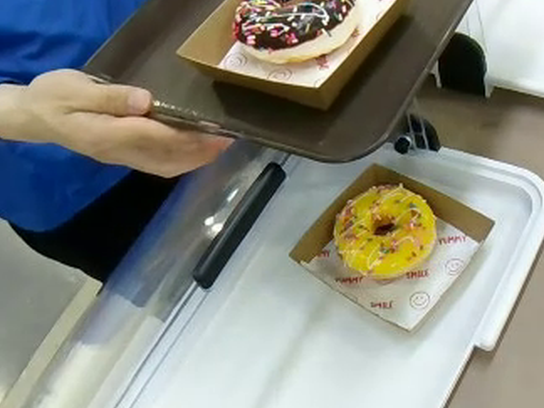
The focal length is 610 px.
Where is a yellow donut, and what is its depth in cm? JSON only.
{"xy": [387, 229], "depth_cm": 54.6}
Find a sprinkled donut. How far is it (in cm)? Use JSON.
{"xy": [299, 12], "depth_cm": 39.8}
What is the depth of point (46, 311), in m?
1.949
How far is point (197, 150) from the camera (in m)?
0.435
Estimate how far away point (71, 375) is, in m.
0.547
